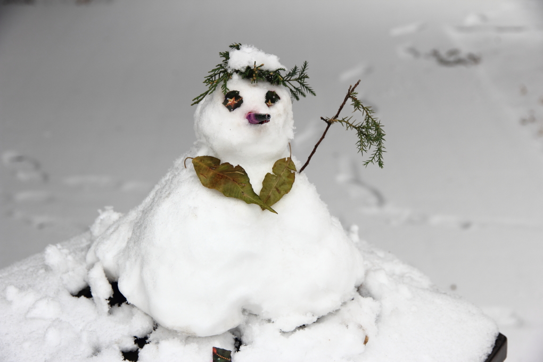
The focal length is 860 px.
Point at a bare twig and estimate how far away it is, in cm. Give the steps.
Location: (330, 123)
Endpoints: (299, 172), (358, 79)
Span in the image = sqrt((358 - 299)**2 + (172 - 79)**2) = 110 px
Actual span ~ 12.0 cm
Distance from the camera = focal length * actual span / span in the image = 860 * 12.0 / 110 = 93.8 cm
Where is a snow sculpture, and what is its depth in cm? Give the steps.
Location: (228, 234)
Endpoints: (199, 334), (278, 58)
Span in the image = sqrt((278 - 199)**2 + (334 - 58)**2) = 287 px
Actual span ~ 31.5 cm
Distance from the camera = focal length * actual span / span in the image = 860 * 31.5 / 287 = 94.4 cm
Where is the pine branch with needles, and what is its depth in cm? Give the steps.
Location: (361, 129)
Endpoints: (340, 106), (382, 166)
Span in the image = sqrt((382 - 340)**2 + (166 - 106)**2) = 73 px
Actual span ~ 8.1 cm
Distance from the camera = focal length * actual span / span in the image = 860 * 8.1 / 73 = 95.4 cm
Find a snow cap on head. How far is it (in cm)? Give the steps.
Location: (252, 59)
Endpoints: (230, 57), (284, 66)
Span in the image = sqrt((284 - 230)**2 + (66 - 57)**2) = 55 px
Actual span ~ 5.9 cm
Distance from the camera = focal length * actual span / span in the image = 860 * 5.9 / 55 = 92.3 cm
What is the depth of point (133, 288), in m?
0.970
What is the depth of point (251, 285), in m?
0.945
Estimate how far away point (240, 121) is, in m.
0.925
